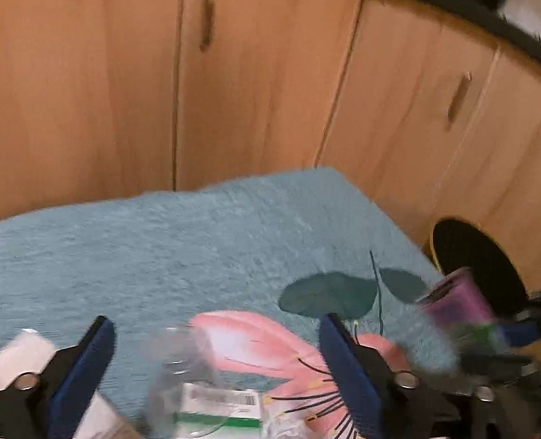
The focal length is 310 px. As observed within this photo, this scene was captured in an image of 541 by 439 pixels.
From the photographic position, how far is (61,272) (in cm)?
19.6

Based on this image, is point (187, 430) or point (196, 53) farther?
point (196, 53)

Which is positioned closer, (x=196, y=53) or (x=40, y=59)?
(x=40, y=59)

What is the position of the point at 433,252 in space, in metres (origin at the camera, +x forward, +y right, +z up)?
(0.371, 0.225, -0.040)

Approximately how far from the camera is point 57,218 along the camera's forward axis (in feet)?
0.759

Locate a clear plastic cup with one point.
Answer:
(178, 370)

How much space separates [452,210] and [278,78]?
448 mm

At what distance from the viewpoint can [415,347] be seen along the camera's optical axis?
0.223 m

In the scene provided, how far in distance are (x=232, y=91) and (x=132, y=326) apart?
1.609ft

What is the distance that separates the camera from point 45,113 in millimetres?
368

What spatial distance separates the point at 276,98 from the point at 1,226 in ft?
1.859

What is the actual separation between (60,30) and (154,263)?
0.387 metres

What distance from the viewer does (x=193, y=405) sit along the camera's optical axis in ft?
0.462

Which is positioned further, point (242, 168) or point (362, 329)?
point (242, 168)

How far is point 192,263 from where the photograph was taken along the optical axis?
228 mm

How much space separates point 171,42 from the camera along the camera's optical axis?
0.420 metres

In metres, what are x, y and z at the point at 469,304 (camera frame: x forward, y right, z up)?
(0.131, 0.107, -0.041)

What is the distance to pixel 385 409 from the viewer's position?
2.48 inches
